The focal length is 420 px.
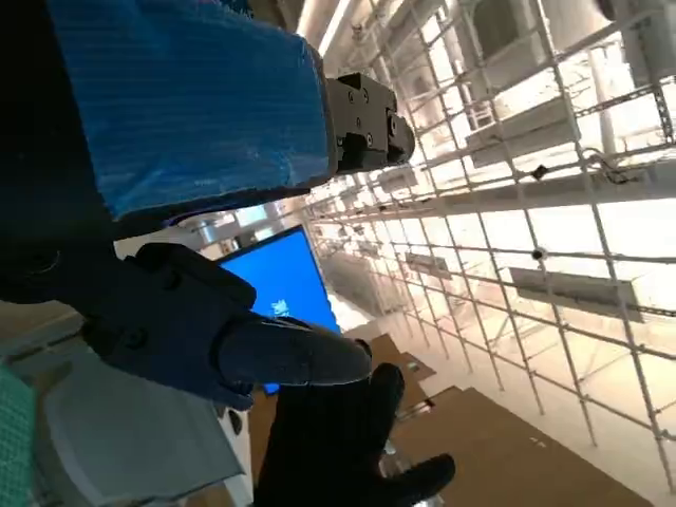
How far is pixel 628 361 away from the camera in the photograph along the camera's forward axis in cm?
293.0

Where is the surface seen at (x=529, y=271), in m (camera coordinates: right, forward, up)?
(1.688, 3.610, -0.138)

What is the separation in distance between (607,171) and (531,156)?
2.166ft

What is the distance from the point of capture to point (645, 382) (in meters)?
2.81

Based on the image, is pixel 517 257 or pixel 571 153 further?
pixel 517 257

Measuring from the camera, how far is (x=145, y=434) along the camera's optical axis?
995mm

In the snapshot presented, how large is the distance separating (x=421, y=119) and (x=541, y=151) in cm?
149.9

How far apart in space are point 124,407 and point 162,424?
9.9 cm

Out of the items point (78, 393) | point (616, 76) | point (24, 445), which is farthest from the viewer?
point (616, 76)

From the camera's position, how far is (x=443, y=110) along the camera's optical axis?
12.391 feet

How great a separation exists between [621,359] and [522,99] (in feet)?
6.62

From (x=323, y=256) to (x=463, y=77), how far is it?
11.950 feet

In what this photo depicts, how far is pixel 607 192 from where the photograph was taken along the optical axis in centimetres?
250.0

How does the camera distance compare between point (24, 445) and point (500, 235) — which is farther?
point (500, 235)

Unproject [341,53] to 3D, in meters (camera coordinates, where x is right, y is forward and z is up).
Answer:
(0.061, 5.074, 2.498)

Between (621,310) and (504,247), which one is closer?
(621,310)

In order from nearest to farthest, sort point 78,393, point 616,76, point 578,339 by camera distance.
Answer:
point 78,393 < point 616,76 < point 578,339

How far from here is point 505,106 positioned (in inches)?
122.83

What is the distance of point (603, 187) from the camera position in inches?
99.08

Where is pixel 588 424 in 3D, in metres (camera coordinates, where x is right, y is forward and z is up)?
(1.978, 3.218, -1.318)

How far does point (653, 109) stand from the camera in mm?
2229

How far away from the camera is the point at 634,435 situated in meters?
2.87

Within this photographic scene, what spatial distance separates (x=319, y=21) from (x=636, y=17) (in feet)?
11.30
